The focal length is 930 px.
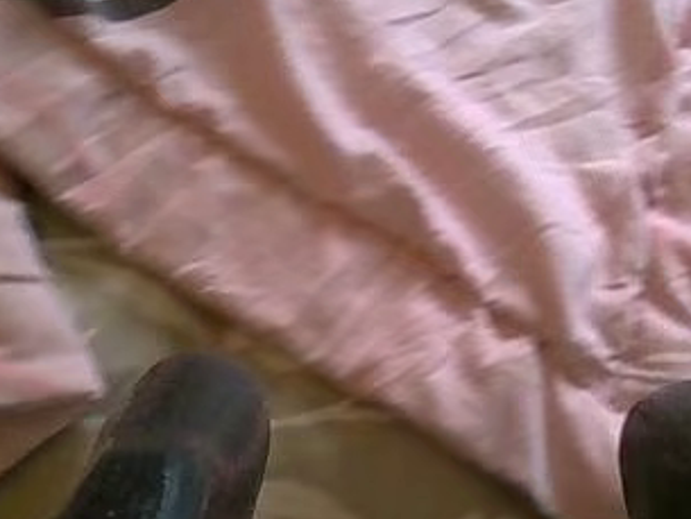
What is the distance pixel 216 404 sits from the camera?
89 millimetres

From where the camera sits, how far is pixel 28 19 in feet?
1.048

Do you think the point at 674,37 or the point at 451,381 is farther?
the point at 674,37

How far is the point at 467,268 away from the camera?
0.316 m

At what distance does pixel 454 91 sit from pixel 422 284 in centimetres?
8.2

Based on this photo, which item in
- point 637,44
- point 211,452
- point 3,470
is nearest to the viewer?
point 211,452

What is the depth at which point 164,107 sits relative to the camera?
33.1 centimetres

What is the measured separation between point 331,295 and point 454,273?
4.3cm

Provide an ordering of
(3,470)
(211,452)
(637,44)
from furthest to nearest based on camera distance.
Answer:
(637,44)
(3,470)
(211,452)

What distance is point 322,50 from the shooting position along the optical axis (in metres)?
0.350

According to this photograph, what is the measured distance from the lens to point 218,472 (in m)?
0.076

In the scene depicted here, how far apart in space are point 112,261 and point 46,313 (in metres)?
0.031

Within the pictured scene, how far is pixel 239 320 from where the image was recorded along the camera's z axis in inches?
12.25

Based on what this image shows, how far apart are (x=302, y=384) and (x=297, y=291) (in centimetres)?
3.1

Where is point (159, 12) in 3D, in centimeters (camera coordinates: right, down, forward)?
(-6.6, -8.6, 34.1)

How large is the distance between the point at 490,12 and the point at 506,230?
0.108 m

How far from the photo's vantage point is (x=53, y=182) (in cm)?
31.2

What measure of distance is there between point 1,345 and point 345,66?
0.157 m

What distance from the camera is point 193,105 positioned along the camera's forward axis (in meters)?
0.332

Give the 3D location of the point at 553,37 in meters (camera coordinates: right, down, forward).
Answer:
(0.084, -0.089, 0.384)

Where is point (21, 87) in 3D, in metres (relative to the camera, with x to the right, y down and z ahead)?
(-0.106, -0.055, 0.313)

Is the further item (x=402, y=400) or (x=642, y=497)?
(x=402, y=400)

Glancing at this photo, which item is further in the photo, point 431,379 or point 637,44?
point 637,44
